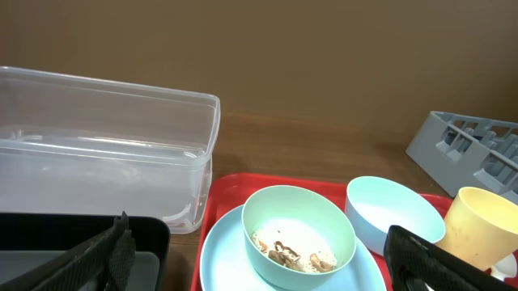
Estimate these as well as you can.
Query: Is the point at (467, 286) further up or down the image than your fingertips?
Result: down
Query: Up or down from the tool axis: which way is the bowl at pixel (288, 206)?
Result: down
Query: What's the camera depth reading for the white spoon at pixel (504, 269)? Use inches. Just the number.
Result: 12.4
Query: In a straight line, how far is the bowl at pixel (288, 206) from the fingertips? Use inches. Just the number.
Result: 9.1
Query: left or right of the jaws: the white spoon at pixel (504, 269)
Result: right
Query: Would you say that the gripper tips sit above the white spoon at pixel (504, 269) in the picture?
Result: yes
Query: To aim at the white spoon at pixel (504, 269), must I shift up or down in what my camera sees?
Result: down
